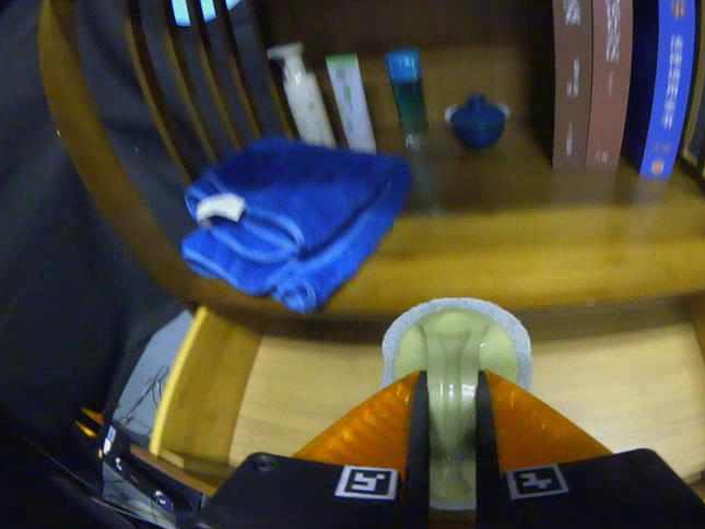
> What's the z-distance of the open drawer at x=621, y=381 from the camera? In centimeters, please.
24.8 cm.
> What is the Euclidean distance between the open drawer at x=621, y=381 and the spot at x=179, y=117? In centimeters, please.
53.4 cm.
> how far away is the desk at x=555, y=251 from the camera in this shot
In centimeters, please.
24.4 cm.
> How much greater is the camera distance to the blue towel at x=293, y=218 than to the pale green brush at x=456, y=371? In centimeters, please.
13.8 cm.
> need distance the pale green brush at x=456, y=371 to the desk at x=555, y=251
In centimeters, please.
17.1 cm.
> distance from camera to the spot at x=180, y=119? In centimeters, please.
32.2 cm.
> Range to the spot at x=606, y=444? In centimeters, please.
21.6 cm.
